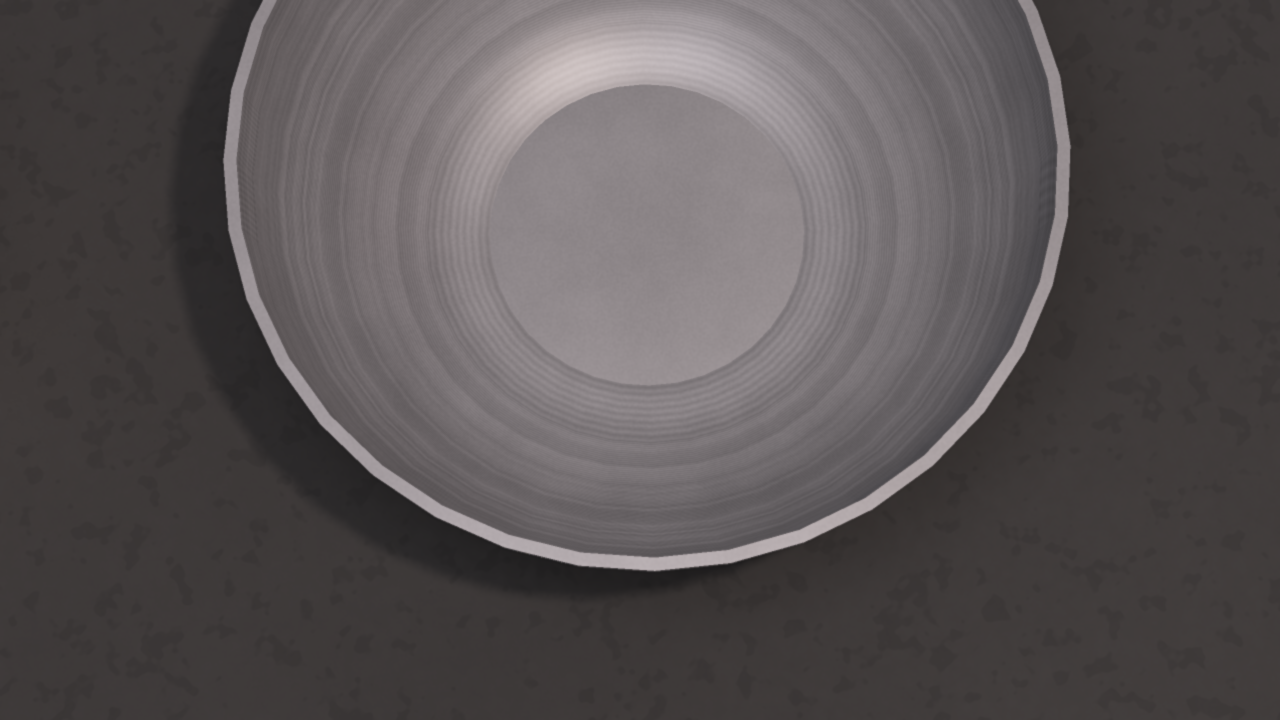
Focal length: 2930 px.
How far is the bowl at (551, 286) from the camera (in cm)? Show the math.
Actual size ≈ 18.6 cm
Edges: (243, 286), (1051, 286)
Size in the image = 1051 − 243 = 808 px
Depth = focal length × actual size / size in the image = 2930 × 18.6 / 808 = 67.4 cm
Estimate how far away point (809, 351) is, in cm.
73.7
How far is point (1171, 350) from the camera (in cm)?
74.3
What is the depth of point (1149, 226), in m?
0.752
